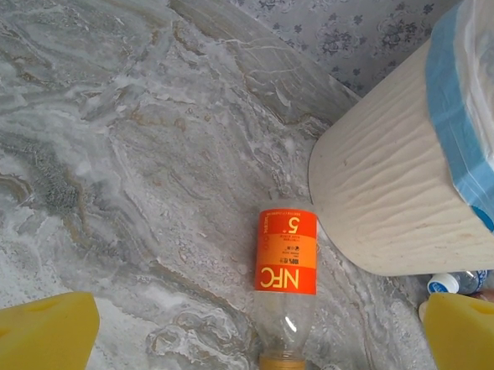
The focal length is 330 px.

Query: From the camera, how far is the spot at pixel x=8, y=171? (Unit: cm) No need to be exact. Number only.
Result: 27
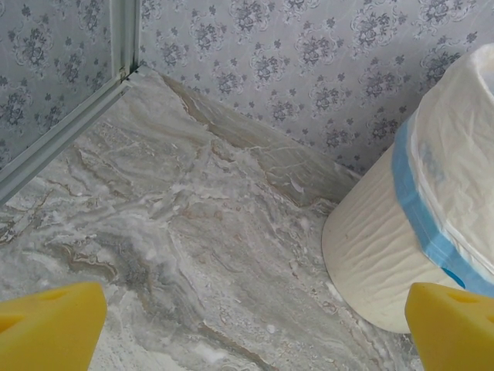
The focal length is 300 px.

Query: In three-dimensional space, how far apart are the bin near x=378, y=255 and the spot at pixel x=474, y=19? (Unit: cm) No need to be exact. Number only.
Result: 33
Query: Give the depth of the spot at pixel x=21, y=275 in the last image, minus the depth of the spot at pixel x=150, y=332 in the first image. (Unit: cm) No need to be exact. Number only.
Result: 5
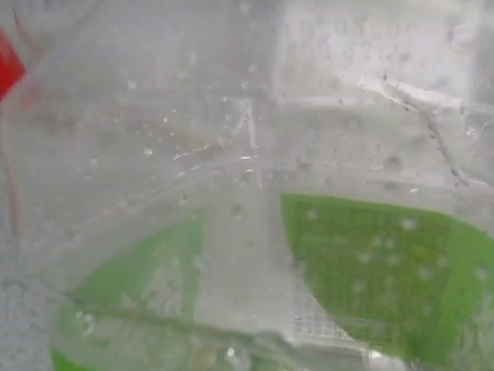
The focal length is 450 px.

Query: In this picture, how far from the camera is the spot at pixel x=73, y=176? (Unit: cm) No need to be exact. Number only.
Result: 17
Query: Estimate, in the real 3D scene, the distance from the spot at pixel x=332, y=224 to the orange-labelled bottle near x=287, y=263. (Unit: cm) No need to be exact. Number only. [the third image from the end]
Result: 11
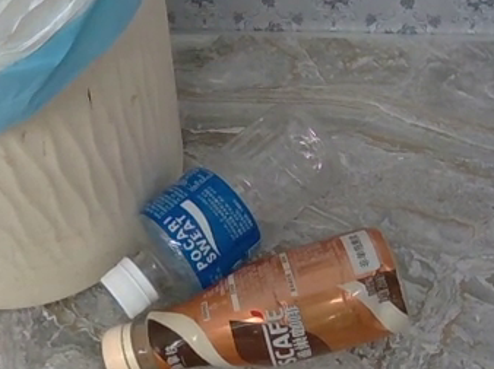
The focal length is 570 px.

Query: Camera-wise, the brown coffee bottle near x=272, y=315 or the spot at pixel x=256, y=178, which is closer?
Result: brown coffee bottle near x=272, y=315
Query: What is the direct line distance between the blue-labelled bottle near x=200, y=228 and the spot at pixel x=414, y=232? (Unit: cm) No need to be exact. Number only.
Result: 15
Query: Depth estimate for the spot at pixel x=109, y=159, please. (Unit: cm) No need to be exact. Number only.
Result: 28
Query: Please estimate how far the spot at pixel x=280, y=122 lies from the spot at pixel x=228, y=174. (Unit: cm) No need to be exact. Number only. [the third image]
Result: 3
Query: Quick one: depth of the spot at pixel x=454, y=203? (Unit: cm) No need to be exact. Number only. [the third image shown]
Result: 17
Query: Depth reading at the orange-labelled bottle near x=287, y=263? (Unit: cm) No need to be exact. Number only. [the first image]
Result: 29
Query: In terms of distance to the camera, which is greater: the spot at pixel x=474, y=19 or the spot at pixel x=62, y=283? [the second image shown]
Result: spot at pixel x=474, y=19
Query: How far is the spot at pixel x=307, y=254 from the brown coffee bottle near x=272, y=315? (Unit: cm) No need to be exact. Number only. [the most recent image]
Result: 4
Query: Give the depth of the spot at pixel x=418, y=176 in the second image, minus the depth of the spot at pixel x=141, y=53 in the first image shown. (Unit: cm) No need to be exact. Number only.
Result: -8
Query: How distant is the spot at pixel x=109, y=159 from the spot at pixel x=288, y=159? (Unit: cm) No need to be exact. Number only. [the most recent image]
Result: 13
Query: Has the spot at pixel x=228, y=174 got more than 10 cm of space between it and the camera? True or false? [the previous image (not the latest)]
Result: True.
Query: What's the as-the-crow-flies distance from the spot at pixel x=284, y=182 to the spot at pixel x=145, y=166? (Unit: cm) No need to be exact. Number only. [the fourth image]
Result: 9
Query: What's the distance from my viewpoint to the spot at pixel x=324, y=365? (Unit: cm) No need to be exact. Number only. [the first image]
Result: 33
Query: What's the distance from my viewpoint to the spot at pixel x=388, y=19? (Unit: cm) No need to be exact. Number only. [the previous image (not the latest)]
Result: 17
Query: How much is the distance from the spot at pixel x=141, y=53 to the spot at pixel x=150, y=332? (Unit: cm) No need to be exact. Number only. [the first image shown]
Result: 29
